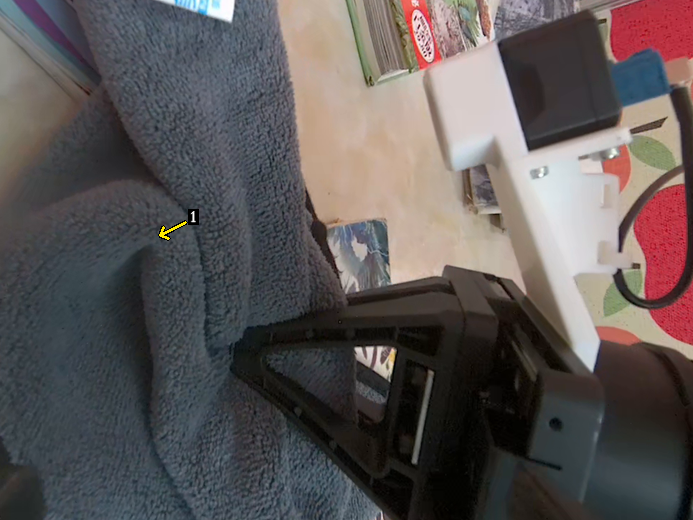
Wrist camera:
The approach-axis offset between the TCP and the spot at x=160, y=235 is 50 mm.
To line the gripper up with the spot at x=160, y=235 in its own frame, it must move 24 mm up.
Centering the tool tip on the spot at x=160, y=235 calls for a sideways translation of 31 mm to the left.
